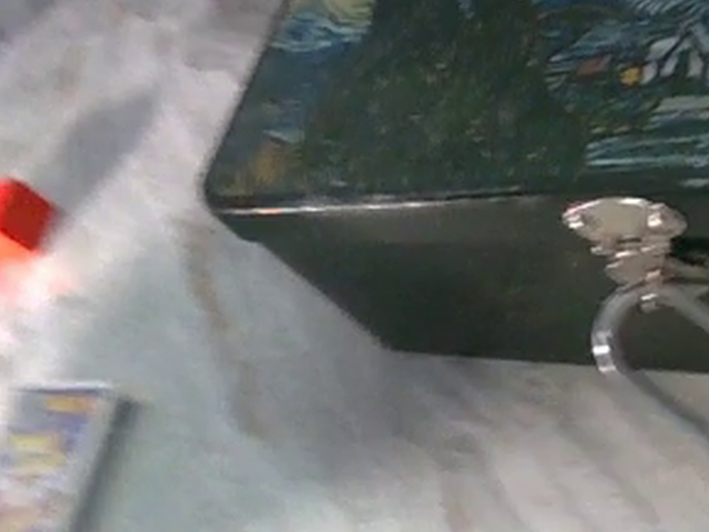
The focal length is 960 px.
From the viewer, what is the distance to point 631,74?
0.188 meters

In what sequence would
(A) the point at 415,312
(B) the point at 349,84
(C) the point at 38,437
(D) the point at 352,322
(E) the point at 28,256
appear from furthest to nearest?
(E) the point at 28,256
(C) the point at 38,437
(D) the point at 352,322
(A) the point at 415,312
(B) the point at 349,84

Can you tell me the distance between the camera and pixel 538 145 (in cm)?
19.3

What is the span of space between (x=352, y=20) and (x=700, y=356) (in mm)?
124

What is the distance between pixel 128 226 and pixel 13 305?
0.075 metres

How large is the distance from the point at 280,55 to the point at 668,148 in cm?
12.7

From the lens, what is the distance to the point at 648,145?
177mm

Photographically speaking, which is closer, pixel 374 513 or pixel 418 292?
pixel 418 292

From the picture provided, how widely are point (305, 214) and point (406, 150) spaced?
1.16 inches

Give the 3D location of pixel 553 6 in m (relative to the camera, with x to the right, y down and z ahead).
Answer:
(0.044, -0.057, 0.213)

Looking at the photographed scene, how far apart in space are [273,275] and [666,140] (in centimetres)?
20.4

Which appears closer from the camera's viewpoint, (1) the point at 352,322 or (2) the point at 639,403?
(2) the point at 639,403

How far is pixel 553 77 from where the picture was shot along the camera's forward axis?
0.660 feet

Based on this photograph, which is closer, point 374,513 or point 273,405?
point 374,513

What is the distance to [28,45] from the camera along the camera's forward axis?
61.9 centimetres

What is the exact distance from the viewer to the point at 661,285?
0.192m

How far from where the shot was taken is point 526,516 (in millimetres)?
248

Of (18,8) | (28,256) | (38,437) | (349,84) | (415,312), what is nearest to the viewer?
(349,84)

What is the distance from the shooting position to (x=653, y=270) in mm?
190

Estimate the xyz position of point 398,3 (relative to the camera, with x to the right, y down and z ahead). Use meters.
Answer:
(0.011, -0.067, 0.248)

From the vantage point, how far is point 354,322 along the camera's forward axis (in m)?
0.321

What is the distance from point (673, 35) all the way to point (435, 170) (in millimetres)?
55

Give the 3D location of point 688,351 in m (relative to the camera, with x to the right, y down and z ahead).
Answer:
(0.081, 0.021, 0.231)
